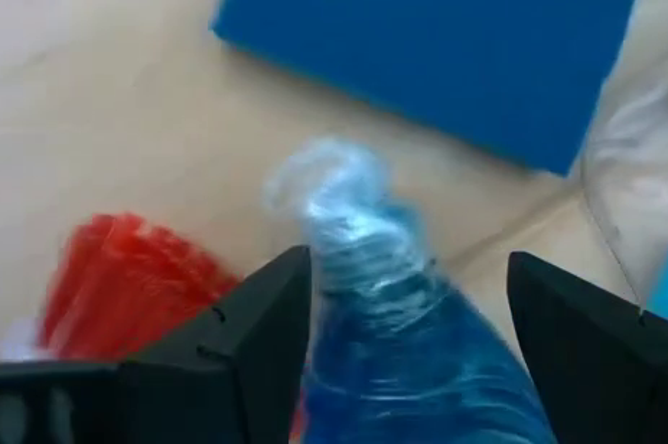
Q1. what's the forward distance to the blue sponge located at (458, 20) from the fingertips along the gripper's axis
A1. approximately 3.8 centimeters

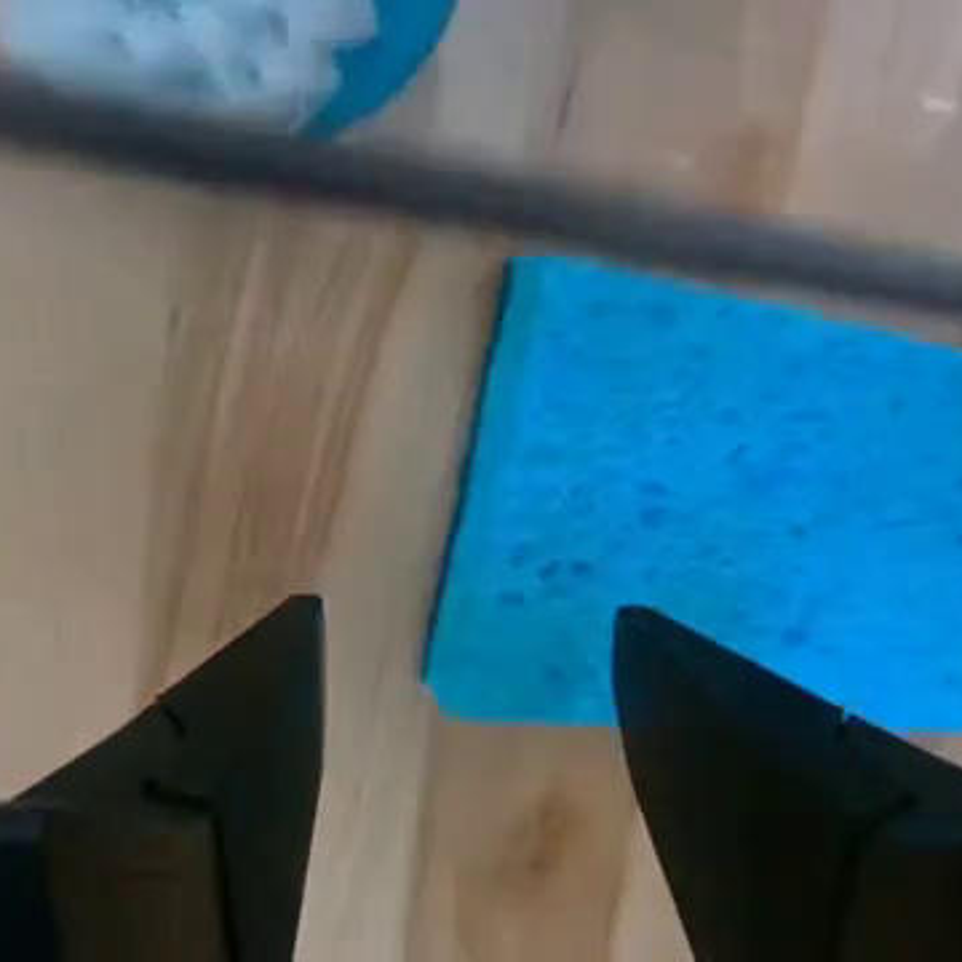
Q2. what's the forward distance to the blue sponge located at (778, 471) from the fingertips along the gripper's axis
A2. approximately 2.8 centimeters

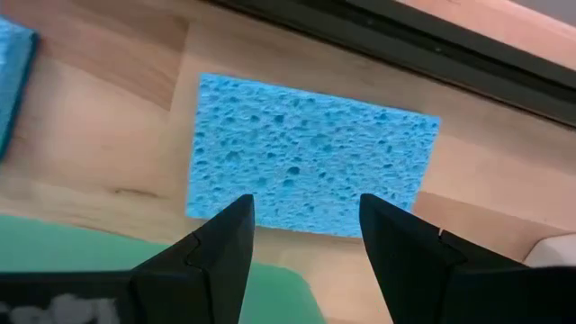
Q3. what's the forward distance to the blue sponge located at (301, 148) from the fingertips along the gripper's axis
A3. approximately 2.3 centimeters

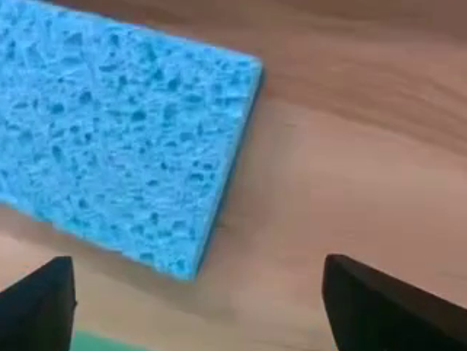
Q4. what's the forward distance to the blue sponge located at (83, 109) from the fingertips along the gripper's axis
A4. approximately 3.7 centimeters

